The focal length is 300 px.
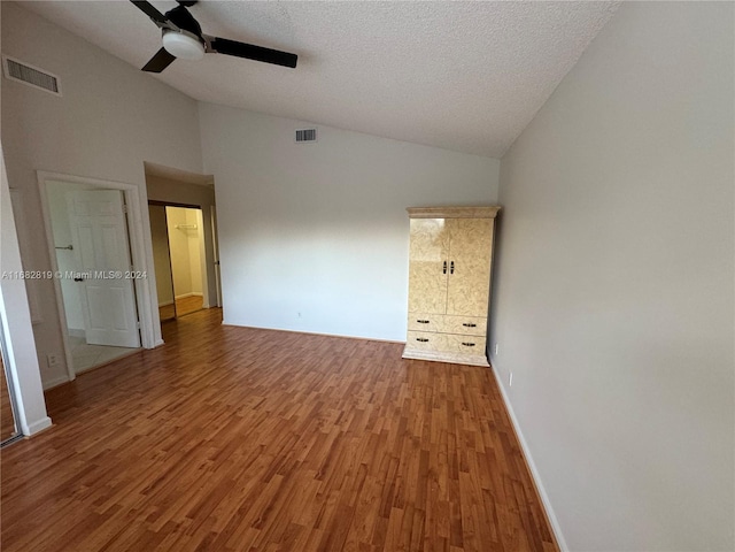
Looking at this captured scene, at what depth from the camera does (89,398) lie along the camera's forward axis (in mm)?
2805

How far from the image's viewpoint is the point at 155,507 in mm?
1697

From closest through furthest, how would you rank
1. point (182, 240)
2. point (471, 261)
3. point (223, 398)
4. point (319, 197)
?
point (223, 398) < point (471, 261) < point (319, 197) < point (182, 240)

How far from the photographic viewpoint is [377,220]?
4.18 metres

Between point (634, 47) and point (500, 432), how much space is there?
242cm

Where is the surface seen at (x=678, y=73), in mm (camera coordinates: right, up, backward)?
(868, 566, -837)

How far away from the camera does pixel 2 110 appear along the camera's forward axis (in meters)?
2.49

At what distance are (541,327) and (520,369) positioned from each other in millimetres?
582

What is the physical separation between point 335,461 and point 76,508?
147 centimetres

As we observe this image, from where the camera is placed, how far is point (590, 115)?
1365mm

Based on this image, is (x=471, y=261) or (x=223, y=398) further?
(x=471, y=261)

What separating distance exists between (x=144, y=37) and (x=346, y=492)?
409 cm

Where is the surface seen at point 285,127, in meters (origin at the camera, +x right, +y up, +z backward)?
(-1.18, 2.15, -4.32)

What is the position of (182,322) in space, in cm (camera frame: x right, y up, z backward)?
(-330, -83, -532)

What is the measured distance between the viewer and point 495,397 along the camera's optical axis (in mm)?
2877

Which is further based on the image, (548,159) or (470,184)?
(470,184)

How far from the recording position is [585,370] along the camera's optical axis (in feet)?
4.36

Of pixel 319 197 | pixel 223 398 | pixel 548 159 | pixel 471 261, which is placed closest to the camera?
pixel 548 159

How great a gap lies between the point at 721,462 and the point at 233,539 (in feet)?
6.34

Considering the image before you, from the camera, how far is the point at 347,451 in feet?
7.04

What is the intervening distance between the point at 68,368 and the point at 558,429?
173 inches

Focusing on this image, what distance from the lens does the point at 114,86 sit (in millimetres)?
3365

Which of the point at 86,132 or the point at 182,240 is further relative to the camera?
the point at 182,240
